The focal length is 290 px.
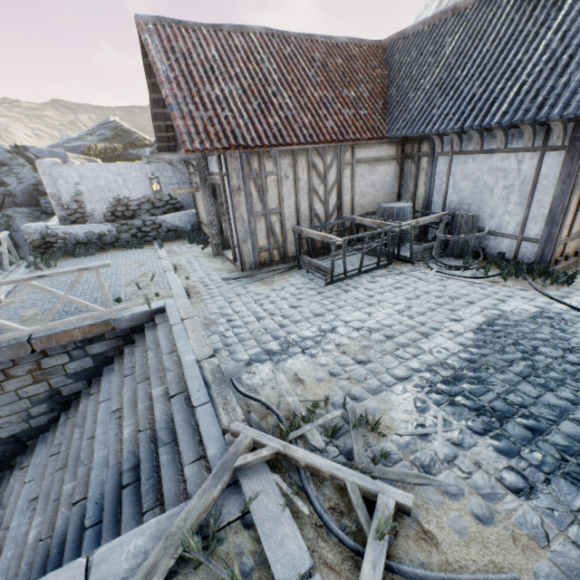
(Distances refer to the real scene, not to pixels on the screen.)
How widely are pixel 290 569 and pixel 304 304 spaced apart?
161 inches

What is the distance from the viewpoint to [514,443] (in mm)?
2836

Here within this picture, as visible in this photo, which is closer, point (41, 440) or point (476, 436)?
point (476, 436)

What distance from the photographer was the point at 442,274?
6.55m

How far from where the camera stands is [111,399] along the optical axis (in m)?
5.09

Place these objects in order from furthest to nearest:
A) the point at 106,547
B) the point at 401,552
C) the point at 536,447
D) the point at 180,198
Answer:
the point at 180,198, the point at 536,447, the point at 106,547, the point at 401,552

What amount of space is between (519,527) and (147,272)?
28.7 ft

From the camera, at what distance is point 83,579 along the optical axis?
2146 mm

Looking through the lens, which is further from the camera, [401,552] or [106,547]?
[106,547]

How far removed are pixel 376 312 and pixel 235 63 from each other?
719 cm

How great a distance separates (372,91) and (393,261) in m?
5.30

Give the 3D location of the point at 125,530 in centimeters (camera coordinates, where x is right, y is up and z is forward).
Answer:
(-173, -253, 305)

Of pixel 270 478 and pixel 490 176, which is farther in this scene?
pixel 490 176

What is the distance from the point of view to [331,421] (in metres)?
2.96

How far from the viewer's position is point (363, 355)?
422 centimetres

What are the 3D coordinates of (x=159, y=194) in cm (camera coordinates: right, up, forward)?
(-350, 255, 774)

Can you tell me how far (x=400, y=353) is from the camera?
4191 millimetres

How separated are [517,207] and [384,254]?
293cm

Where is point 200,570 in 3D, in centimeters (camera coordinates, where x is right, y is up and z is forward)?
(-66, -209, 216)

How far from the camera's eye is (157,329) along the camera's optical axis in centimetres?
567

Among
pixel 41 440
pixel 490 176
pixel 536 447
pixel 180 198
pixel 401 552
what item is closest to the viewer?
pixel 401 552

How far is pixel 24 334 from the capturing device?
5.25 meters

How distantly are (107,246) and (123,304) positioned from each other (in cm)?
615
